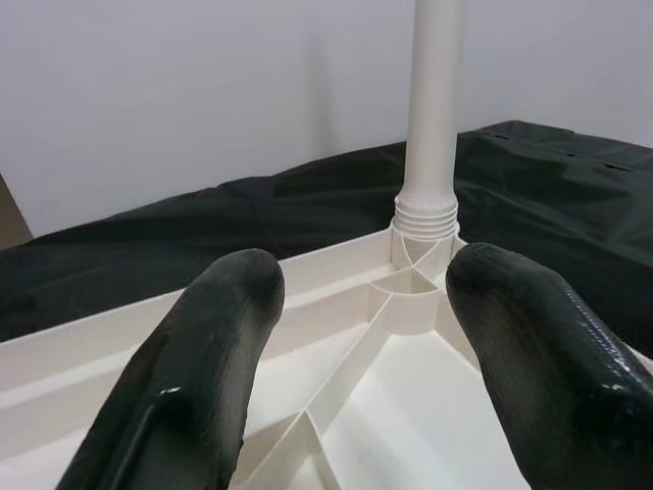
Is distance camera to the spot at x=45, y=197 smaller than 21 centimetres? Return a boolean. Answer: false
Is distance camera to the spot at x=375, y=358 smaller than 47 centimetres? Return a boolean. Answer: true
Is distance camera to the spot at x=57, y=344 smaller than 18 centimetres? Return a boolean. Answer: false
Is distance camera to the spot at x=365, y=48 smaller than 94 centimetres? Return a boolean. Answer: true
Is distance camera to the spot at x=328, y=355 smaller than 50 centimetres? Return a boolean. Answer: true
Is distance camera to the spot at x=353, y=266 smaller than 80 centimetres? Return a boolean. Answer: true
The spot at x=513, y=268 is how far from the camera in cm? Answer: 7.8 centimetres
